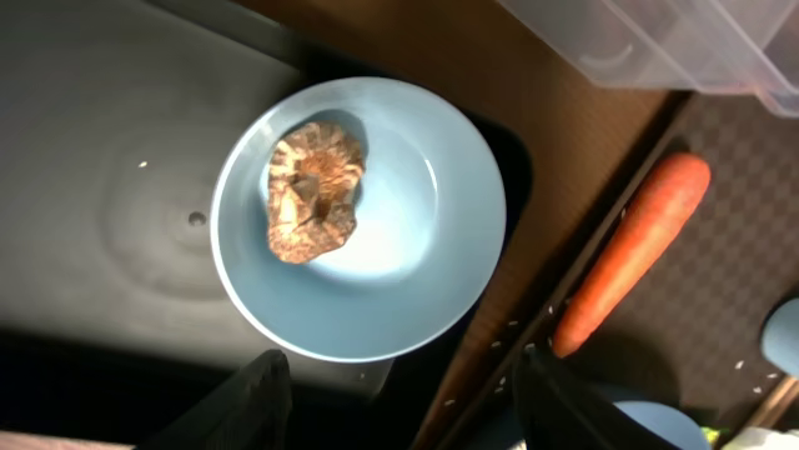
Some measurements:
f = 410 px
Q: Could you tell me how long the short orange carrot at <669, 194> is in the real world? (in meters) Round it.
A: 0.14
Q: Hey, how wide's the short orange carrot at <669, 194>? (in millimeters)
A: 26
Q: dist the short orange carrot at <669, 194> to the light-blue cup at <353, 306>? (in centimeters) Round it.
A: 18
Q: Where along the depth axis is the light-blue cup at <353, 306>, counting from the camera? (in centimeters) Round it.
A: 20
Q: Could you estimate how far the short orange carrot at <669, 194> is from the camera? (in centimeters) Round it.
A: 22
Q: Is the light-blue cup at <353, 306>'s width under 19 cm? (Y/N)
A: Y
